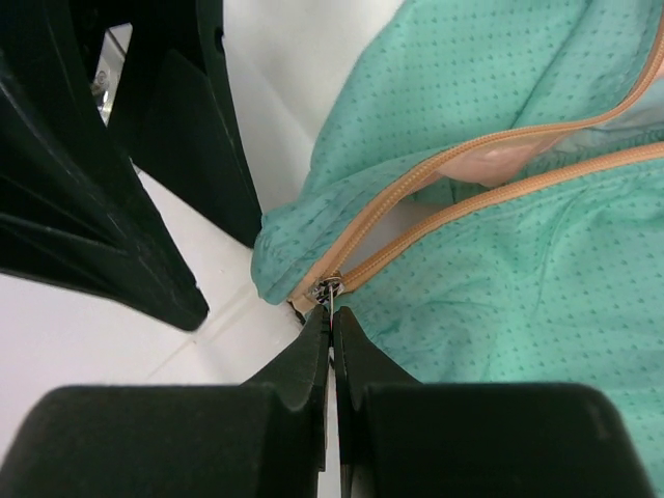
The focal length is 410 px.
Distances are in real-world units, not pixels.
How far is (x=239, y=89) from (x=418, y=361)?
0.21 metres

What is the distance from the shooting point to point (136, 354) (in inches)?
12.75

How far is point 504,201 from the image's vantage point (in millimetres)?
178

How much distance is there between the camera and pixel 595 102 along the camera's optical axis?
0.18m

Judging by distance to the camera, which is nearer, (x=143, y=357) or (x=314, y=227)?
(x=314, y=227)

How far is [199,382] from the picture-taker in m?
0.30

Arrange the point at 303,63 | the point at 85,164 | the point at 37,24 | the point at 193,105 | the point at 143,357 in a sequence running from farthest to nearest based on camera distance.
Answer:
the point at 143,357 → the point at 303,63 → the point at 193,105 → the point at 85,164 → the point at 37,24

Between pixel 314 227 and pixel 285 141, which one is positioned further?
pixel 285 141

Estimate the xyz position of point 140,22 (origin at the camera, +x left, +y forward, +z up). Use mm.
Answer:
(66, 136, 77)

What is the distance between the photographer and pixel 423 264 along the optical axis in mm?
183

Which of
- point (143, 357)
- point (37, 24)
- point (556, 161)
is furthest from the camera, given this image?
point (143, 357)

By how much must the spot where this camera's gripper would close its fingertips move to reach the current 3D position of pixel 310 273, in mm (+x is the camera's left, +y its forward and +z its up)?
(8, 9, 15)

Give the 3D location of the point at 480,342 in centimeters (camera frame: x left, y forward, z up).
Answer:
(-6.8, 19.2, -4.3)

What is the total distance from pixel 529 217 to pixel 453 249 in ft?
0.12

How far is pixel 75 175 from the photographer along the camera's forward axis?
0.10 meters

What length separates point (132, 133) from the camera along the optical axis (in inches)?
6.35

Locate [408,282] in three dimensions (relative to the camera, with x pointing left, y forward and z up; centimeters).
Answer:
(-3.2, 18.2, -1.4)

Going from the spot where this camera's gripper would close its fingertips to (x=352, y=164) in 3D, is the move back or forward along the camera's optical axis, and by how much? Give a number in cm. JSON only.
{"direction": "forward", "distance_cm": 4.2}

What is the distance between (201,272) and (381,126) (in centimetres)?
17.2

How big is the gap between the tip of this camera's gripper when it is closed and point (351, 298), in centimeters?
2.8

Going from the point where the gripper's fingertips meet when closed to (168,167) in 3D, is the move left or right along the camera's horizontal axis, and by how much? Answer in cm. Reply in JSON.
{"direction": "left", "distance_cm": 6.7}

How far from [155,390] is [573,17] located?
8.47 inches

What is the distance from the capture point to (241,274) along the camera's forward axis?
28.2 centimetres

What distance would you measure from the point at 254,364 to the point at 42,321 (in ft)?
0.74

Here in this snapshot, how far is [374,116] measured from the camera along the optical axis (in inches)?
7.72

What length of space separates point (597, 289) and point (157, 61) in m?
0.20

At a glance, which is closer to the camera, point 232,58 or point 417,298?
point 417,298
